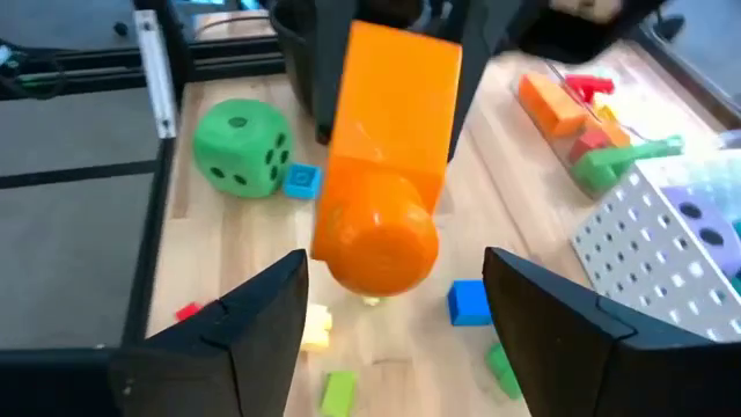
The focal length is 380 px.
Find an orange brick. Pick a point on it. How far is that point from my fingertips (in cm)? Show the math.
Where the fingertips would meet: at (406, 270), depth ≈ 10.9 cm
Orange brick: at (557, 111), depth ≈ 47.0 cm
Ahead = object depth − fingertip depth = 47.0 − 10.9 = 36.1 cm
Right of the fingertips ≈ 22.4 cm
Down from the fingertips ≈ -13.6 cm
Distance = √(ahead² + right² + down²) = √(36.1² + 22.4² + (-13.6)²) = 44.6 cm
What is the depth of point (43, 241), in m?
1.315
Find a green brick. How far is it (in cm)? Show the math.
Location: (340, 380)
Opposite edges: (324, 392), (354, 396)
Apparent span = √((354 − 324)² + (396 − 392)²) = 30 px
Real span ≈ 2.3 cm
Depth = focal length × real span / apparent span = 380 × 2.3 / 30 = 29.1 cm
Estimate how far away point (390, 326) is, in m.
0.345
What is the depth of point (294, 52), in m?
0.396
